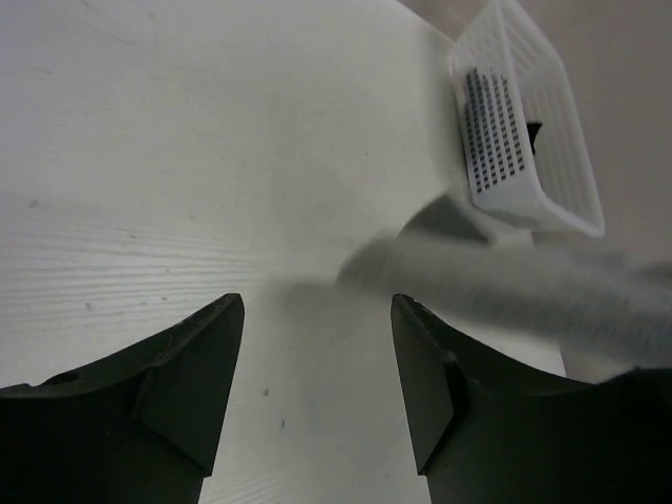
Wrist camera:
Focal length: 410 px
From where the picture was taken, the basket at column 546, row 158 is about 705 millimetres away.
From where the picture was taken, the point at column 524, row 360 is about 579 millimetres away.
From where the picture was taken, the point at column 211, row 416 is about 114 millimetres away.
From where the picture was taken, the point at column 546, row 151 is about 707 millimetres away.
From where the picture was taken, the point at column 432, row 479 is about 95 millimetres away.
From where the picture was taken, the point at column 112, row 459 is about 64 millimetres away.
